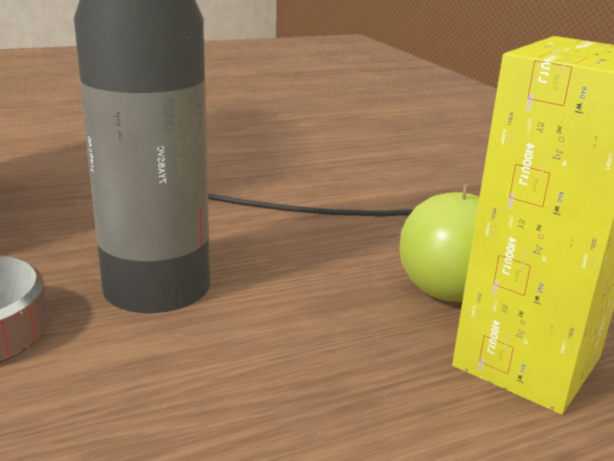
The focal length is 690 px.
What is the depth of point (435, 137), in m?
0.827
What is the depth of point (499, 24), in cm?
351.9
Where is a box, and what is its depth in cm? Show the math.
Location: (544, 226)
Edge pixels: (523, 397), (581, 40)
Apparent size = sqrt((581 - 523)^2 + (397 - 40)^2) = 362 px
Real size ≈ 20.1 cm
Depth = focal length * real size / apparent size = 690 * 20.1 / 362 = 38.3 cm
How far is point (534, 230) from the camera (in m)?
0.360
